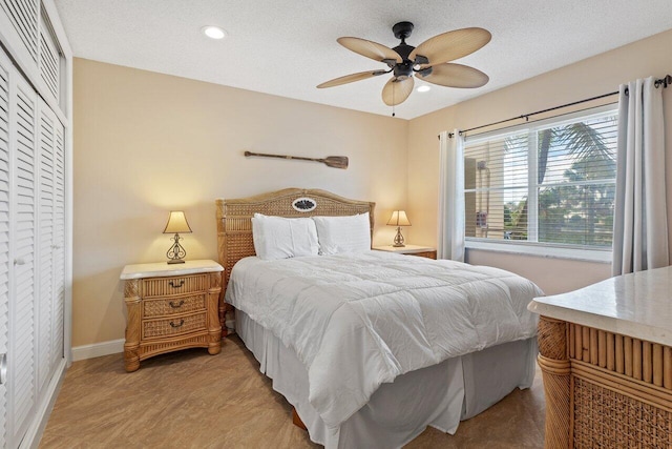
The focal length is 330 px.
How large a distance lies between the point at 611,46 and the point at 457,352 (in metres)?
2.78

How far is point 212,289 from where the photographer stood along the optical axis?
2896mm

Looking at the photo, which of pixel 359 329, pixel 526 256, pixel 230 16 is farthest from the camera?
pixel 526 256

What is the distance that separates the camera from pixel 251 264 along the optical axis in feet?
9.73

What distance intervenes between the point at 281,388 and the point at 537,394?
5.55ft

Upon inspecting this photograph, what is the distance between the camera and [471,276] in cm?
220

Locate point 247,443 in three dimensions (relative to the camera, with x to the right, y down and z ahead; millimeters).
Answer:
(-473, 1164, 1769)

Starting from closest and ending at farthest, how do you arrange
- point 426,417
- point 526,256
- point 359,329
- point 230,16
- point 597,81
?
point 359,329
point 426,417
point 230,16
point 597,81
point 526,256

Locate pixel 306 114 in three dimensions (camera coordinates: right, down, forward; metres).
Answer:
(-0.36, -1.31, 3.94)

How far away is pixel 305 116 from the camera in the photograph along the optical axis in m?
3.94

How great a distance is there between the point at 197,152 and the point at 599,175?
3710mm

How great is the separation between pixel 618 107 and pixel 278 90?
10.1 ft

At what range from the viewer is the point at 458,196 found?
12.9 ft

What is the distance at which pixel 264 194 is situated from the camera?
3.66 metres

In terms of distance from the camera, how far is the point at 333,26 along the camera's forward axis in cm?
239

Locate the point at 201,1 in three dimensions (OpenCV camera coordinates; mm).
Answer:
(-856, -1412, 2105)

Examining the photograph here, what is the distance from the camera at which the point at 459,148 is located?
394 cm

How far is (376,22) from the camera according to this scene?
233 centimetres

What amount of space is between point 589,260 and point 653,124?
1.14 metres

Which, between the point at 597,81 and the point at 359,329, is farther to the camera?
the point at 597,81

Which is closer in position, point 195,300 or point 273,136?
point 195,300

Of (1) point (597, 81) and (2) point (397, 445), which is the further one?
(1) point (597, 81)

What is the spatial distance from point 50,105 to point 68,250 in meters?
1.17
